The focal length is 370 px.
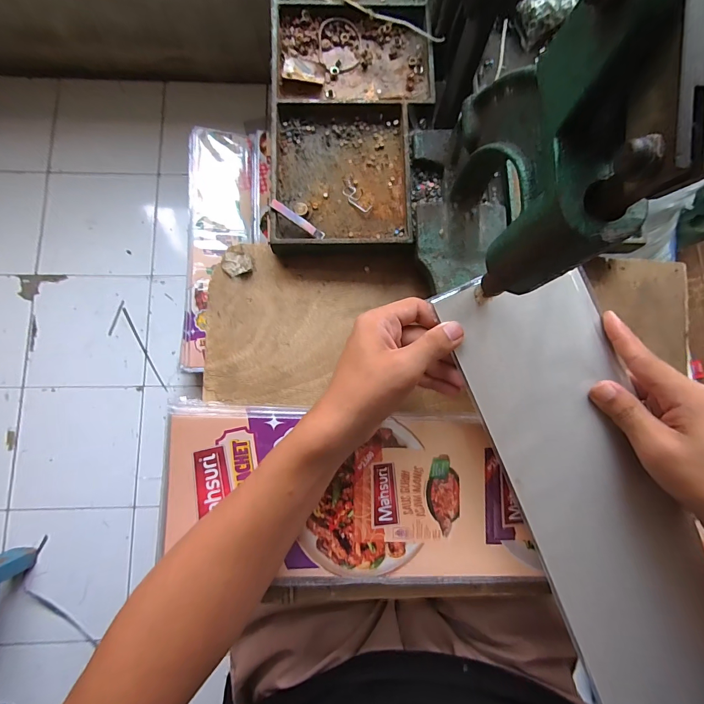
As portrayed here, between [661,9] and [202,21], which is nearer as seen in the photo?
[661,9]

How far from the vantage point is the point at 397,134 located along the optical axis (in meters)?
0.365

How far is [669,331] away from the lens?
1.251 feet

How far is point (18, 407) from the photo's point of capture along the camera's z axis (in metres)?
1.056

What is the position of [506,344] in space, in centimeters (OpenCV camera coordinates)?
(12.3, -0.6, 29.1)

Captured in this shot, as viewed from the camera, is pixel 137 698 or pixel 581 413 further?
pixel 581 413

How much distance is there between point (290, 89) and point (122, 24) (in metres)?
1.172

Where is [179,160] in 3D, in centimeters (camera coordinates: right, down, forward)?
(-54.4, -60.3, 115.8)

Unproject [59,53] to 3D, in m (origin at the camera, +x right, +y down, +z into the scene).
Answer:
(-0.942, -0.962, 1.180)

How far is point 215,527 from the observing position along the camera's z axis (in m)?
0.244

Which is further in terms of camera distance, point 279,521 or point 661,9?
point 279,521

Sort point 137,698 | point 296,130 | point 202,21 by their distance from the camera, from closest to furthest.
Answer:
point 137,698
point 296,130
point 202,21

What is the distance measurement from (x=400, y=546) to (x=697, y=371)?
1282 millimetres

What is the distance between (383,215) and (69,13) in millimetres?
1394

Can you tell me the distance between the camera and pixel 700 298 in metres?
1.109

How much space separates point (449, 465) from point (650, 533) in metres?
0.170

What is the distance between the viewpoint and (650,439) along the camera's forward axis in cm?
26.0

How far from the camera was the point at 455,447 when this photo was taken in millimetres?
316

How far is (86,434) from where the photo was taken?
3.320 ft

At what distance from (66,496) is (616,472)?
1.276 metres

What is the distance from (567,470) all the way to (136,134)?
1496 millimetres

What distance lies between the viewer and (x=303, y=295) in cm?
35.4

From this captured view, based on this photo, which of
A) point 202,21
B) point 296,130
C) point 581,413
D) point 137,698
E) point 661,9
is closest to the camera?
point 661,9
